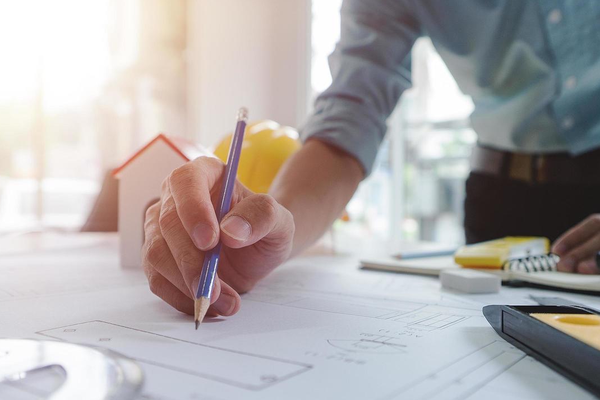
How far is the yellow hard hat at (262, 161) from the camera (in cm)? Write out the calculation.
Edge pixels: (292, 127), (249, 190)
Real span: about 14.6 cm
Apparent span = sqrt((292 - 249)^2 + (190 - 127)^2) = 76 px
Focal length: about 530 px
Distance = focal length * real span / apparent span = 530 * 14.6 / 76 = 101.8 cm
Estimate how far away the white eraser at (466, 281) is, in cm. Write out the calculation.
Edge pixels: (439, 279), (501, 284)
Real span: about 7.0 cm
Apparent span = sqrt((501 - 439)^2 + (284 - 279)^2) = 62 px
Distance = focal length * real span / apparent span = 530 * 7.0 / 62 = 59.8 cm
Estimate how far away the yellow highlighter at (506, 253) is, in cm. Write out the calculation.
Edge pixels: (454, 262), (549, 243)
Real span: about 13.3 cm
Apparent span = sqrt((549 - 454)^2 + (262 - 243)^2) = 97 px
Distance = focal length * real span / apparent span = 530 * 13.3 / 97 = 72.7 cm
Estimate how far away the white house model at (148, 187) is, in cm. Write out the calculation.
Edge pixels: (199, 145), (121, 266)
Real span: about 22.3 cm
Apparent span = sqrt((199 - 121)^2 + (266 - 145)^2) = 144 px
Distance = focal length * real span / apparent span = 530 * 22.3 / 144 = 82.1 cm
